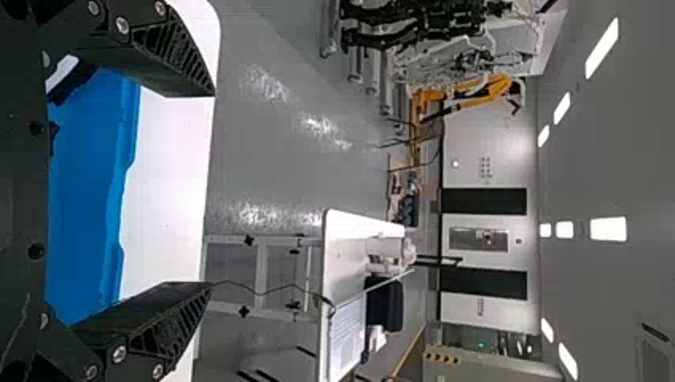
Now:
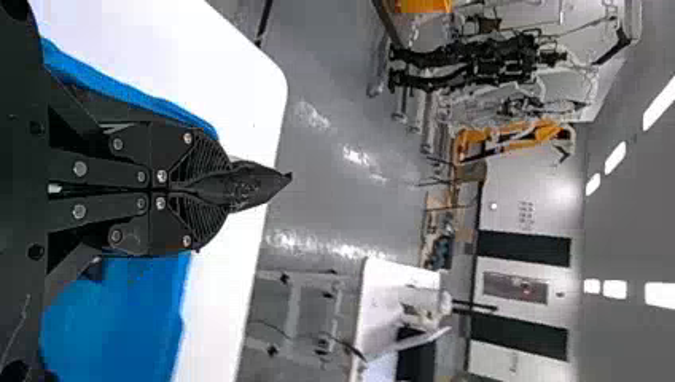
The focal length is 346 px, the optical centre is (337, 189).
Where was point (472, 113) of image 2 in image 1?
[427, 71]
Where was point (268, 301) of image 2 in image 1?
[237, 266]
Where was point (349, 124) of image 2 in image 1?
[304, 87]
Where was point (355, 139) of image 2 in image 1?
[313, 103]
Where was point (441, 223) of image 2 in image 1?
[405, 183]
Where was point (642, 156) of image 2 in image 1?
[586, 105]
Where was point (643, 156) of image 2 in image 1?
[587, 105]
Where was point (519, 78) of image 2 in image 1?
[469, 31]
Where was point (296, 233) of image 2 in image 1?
[260, 201]
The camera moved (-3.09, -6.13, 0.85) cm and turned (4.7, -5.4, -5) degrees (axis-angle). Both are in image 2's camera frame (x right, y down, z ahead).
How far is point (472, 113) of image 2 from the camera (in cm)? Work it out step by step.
Match in image 1: (427, 71)
Lens distortion: small
With the camera's turn undone = (427, 71) rotated by (-4.7, 5.4, 5) degrees = (469, 108)
Shift in y = 108 − 113 = -5 px, too small to triangulate
Depth ≈ 484.3 cm
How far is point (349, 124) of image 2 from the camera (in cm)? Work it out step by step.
Match in image 1: (304, 87)
Lens distortion: small
With the camera's turn undone = (304, 87) rotated by (-4.7, 5.4, 5) degrees = (345, 116)
Shift in y = 116 − 124 = -8 px, too small to triangulate
Depth ≈ 253.3 cm
